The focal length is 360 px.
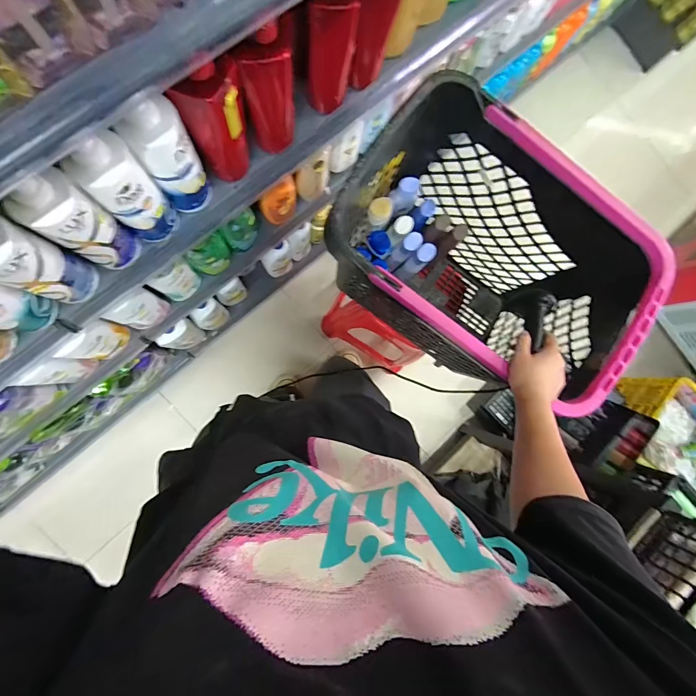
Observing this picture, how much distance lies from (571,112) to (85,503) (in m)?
2.239

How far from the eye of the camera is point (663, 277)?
0.626 meters

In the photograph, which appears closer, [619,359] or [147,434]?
[619,359]

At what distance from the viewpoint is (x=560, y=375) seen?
22.48 inches

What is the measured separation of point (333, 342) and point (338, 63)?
36.25 inches

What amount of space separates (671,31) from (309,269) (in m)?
1.726

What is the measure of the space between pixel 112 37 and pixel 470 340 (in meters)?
0.553

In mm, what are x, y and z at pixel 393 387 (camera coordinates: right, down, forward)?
(176, 153, 1382)

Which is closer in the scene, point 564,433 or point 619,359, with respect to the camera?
point 619,359

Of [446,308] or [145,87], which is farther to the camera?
[446,308]

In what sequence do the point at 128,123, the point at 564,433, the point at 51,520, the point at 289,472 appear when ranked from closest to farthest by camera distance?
1. the point at 289,472
2. the point at 128,123
3. the point at 51,520
4. the point at 564,433

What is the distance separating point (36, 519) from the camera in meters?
1.170

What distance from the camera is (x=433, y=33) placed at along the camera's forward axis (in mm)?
705

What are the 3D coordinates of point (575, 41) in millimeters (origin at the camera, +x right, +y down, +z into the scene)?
(866, -1163, 1364)

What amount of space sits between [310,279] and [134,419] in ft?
2.600

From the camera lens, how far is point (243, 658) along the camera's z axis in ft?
0.618

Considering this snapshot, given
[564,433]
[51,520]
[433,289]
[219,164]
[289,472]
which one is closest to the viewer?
[289,472]

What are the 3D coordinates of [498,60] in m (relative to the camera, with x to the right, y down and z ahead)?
(0.446, -0.851, 1.064)

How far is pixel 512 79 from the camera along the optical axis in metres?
1.198

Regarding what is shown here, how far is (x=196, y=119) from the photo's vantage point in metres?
0.506

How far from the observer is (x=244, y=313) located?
1.300 m

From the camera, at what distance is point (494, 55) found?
1.016 meters

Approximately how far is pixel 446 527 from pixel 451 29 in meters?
0.912
